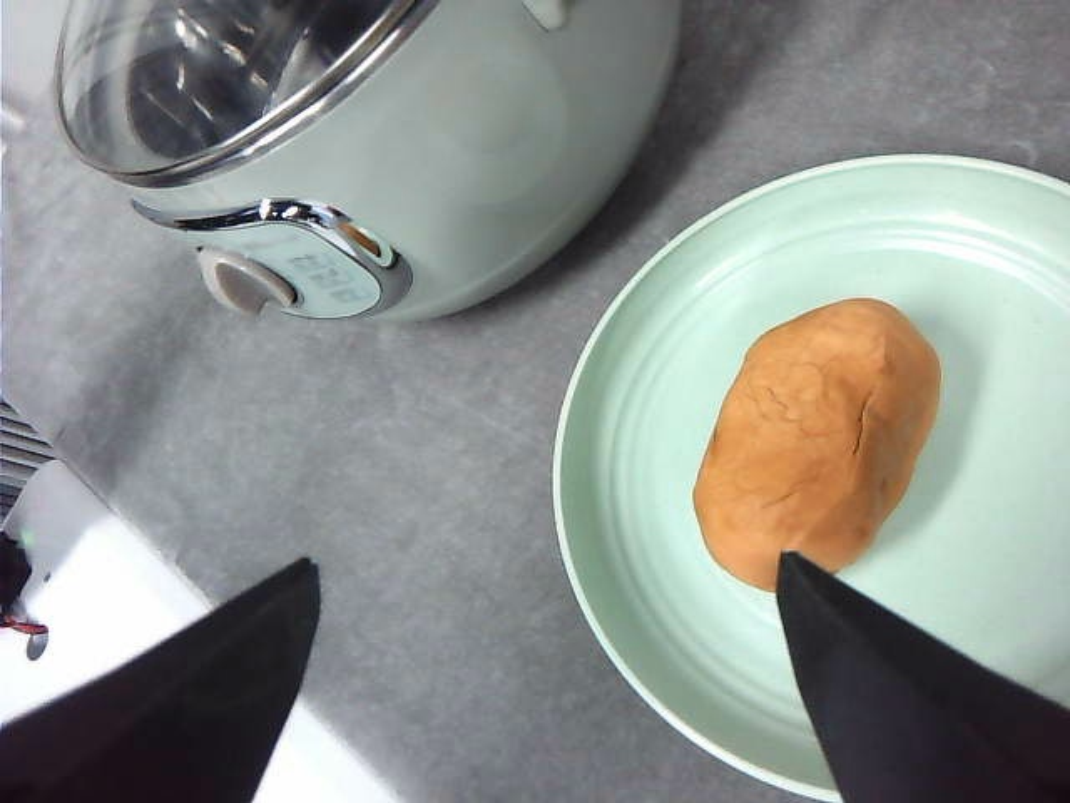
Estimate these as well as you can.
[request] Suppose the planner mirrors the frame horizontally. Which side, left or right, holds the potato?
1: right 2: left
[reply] 2: left
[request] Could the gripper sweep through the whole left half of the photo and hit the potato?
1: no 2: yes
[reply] 1: no
